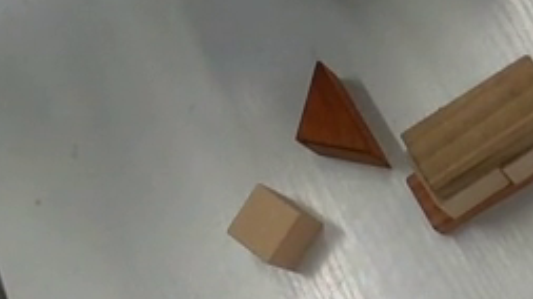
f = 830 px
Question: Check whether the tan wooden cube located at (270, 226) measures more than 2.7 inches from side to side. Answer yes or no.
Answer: no

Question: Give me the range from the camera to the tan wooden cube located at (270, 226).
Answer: It's 15.9 inches away.

